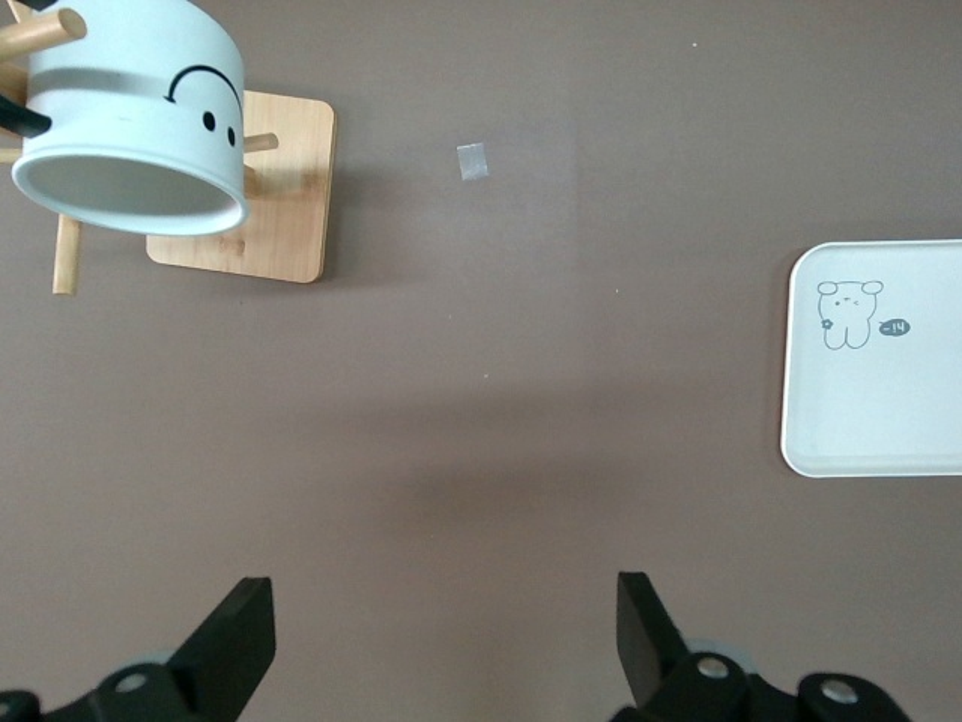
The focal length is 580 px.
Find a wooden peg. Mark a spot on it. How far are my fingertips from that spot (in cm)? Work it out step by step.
Where the fingertips would meet: at (449, 587), depth ≈ 16.4 cm
Wooden peg: at (68, 229), depth ≈ 30.0 cm
Ahead = object depth - fingertip depth = 30.0 - 16.4 = 13.6 cm
Right of the fingertips ≈ -20.7 cm
Down from the fingertips ≈ -13.4 cm
Distance = √(ahead² + right² + down²) = √(13.6² + (-20.7)² + (-13.4)²) = 28.2 cm
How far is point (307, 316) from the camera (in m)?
0.542
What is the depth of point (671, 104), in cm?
50.7
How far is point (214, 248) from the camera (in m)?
0.527
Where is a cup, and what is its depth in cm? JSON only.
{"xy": [139, 154], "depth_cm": 23.8}
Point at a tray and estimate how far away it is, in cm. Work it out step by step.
Location: (874, 354)
Edge pixels: (871, 242), (871, 476)
Span in the image = 476 - 242 = 234 px
Physical span ≈ 21.9 cm
Distance = focal length × physical span / span in the image = 580 × 21.9 / 234 = 54.3 cm
